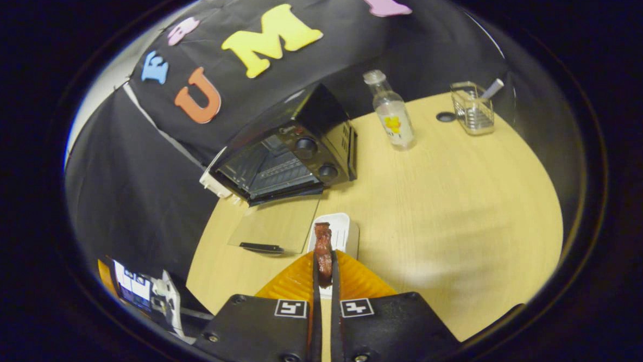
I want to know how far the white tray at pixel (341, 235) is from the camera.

10.0 inches

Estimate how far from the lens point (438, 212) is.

8.8 inches

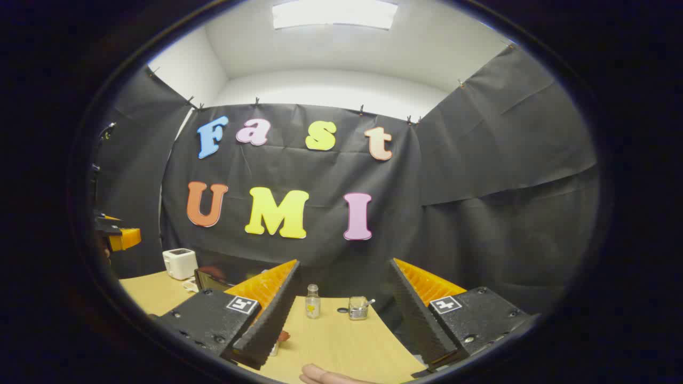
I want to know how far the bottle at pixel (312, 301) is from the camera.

21.4 inches

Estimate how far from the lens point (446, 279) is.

25.8 inches

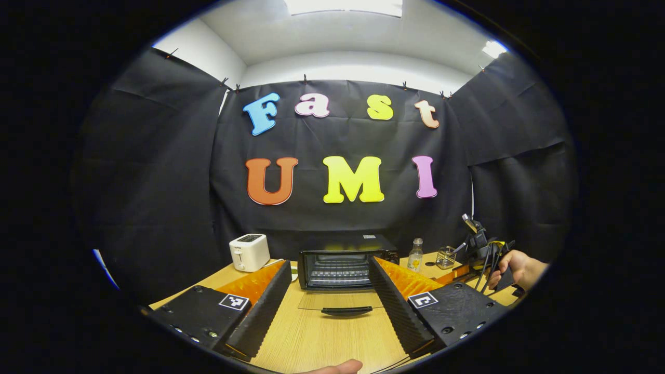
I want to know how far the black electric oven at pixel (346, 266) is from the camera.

24.5 inches

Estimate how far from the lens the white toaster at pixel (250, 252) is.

22.6 inches

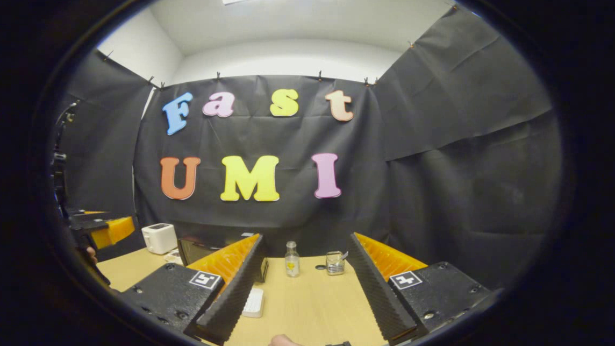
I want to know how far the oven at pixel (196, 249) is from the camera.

20.6 inches

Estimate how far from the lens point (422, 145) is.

29.3 inches

